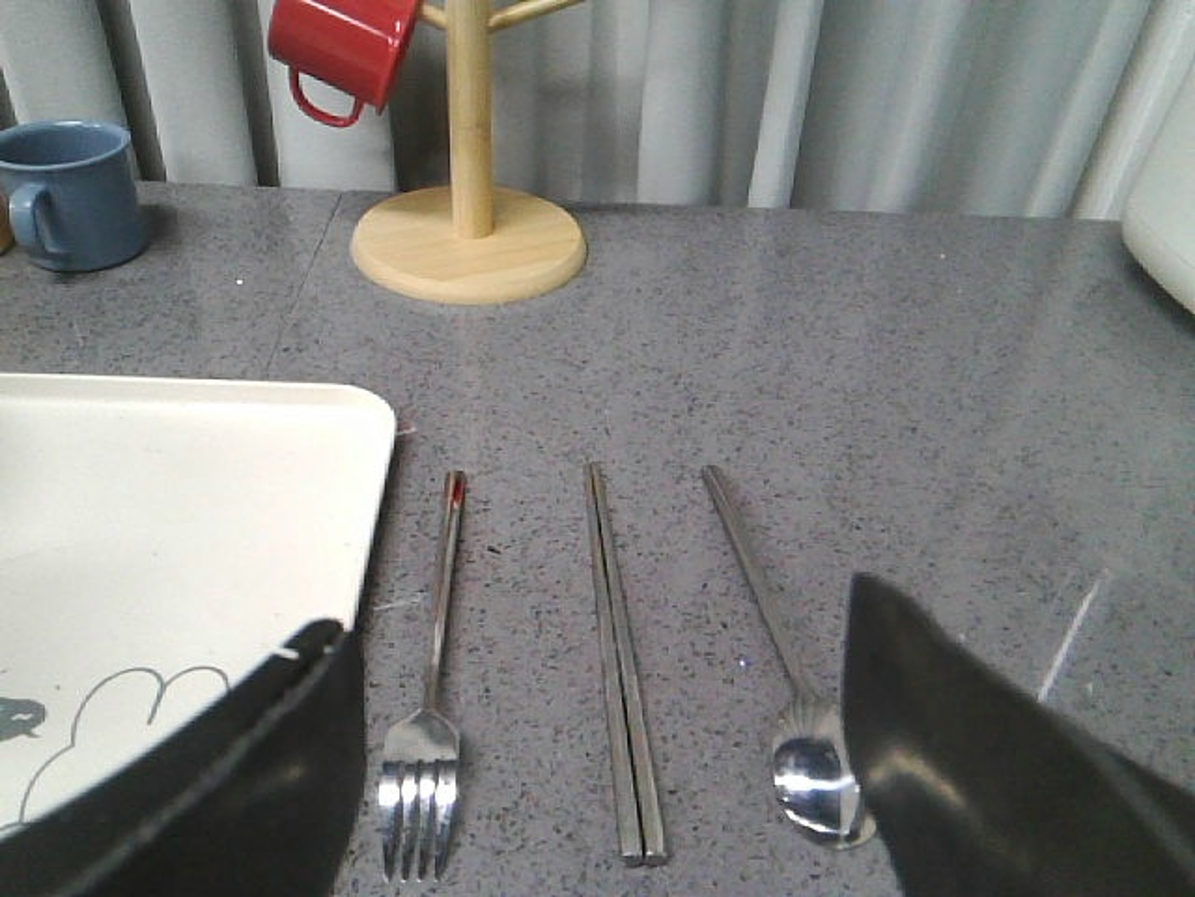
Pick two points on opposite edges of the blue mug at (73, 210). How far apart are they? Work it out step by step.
Actual span ≈ 9.0 cm
Edge pixels: (58, 122), (83, 269)
Apparent span = √((83 - 58)² + (269 - 122)²) = 149 px
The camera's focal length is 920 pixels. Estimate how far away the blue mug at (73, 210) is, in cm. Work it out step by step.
Depth = focal length · actual span / apparent span = 920 · 9.0 / 149 = 55.6 cm
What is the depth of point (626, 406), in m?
0.471
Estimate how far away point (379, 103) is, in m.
0.526
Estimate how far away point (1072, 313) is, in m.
0.576
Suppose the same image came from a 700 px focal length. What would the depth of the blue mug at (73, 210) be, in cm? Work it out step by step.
Depth = focal length · actual span / apparent span = 700 · 9.0 / 149 = 42.3 cm
